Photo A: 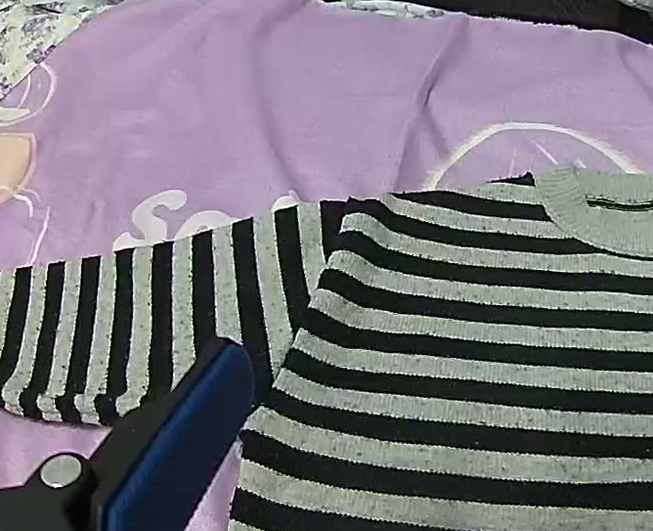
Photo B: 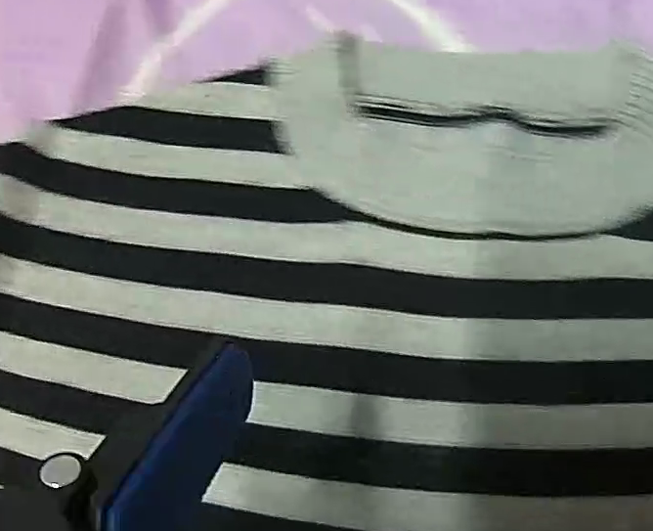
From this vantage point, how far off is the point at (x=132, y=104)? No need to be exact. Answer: 237 mm.
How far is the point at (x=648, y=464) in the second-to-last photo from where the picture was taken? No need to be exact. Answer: 238 mm.
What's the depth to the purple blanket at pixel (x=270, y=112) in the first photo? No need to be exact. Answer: 464 mm.
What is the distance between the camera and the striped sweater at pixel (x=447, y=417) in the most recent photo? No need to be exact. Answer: 167 mm.
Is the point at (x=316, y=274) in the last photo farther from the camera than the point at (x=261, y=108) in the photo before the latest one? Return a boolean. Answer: False
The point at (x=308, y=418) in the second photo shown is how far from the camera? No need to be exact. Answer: 174 mm.
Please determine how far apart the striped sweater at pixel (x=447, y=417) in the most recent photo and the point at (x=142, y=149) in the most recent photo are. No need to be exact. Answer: 149 mm.
